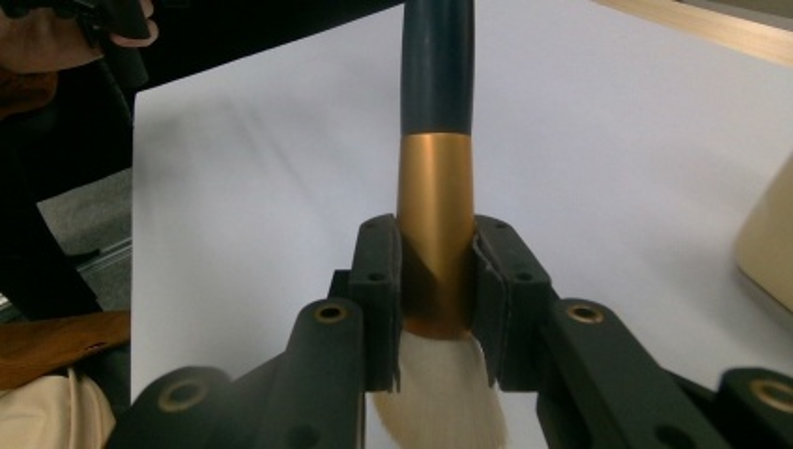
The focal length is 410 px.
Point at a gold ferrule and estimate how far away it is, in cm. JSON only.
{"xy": [436, 223], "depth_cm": 7.9}
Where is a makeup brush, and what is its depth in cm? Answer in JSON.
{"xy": [442, 414], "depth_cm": 7.8}
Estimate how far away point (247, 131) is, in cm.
37.7
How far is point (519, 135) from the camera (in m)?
0.307
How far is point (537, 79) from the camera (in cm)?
35.5
